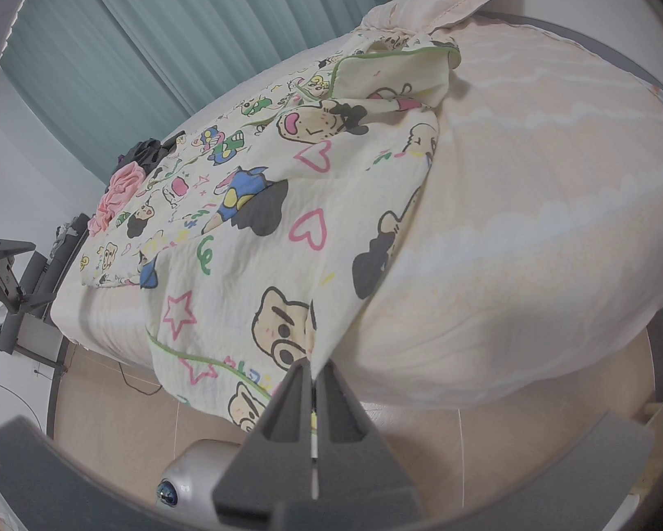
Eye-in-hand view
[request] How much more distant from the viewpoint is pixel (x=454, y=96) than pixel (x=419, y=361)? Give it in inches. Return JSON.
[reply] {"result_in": 1.5}
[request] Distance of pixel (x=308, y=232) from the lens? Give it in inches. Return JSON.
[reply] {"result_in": 3.9}
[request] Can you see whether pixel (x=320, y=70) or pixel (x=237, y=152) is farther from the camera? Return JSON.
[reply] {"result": "pixel (x=320, y=70)"}
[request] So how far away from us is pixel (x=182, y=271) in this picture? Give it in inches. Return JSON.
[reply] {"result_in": 4.2}
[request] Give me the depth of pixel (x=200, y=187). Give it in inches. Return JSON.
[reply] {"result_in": 7.4}
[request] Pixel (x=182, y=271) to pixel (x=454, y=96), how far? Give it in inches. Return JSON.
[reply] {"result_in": 8.7}
